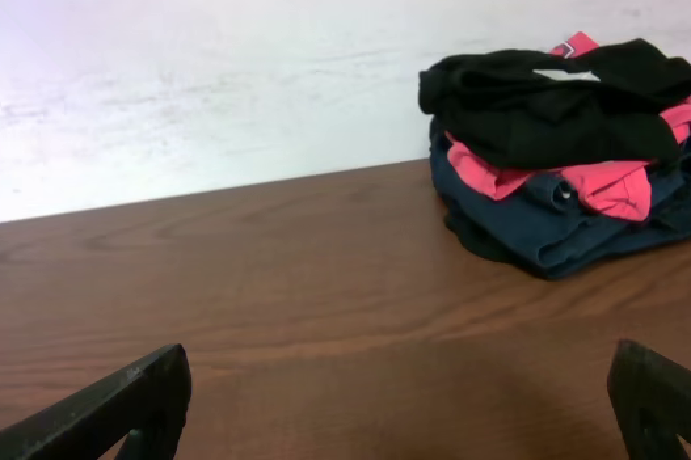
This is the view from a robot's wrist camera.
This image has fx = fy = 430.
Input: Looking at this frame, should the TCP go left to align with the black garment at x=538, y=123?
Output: No.
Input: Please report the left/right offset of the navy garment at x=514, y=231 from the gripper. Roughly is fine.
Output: Roughly 97 mm right.
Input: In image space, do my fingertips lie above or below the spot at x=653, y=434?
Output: In the frame, the fingertips are above the spot at x=653, y=434.
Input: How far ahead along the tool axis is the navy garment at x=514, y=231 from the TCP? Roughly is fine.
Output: 248 mm forward.
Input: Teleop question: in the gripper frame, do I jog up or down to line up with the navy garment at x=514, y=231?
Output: You'd move down.
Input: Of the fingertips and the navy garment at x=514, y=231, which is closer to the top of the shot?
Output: The navy garment at x=514, y=231 is nearer the top of the shot than the fingertips.
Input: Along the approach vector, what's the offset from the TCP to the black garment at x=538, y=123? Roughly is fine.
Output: Approximately 270 mm.
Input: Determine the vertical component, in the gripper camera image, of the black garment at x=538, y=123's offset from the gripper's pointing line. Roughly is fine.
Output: It's 2 mm up.
